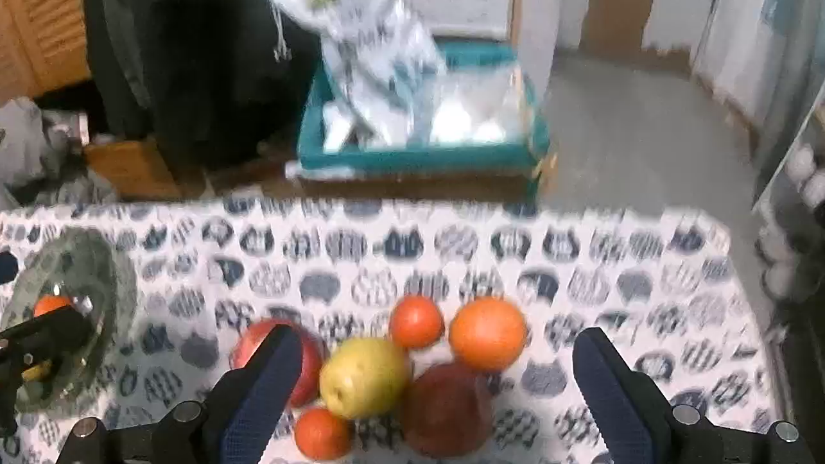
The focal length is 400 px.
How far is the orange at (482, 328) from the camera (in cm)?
30.9
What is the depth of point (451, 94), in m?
0.537
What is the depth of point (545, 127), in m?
0.532
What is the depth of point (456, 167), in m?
0.534
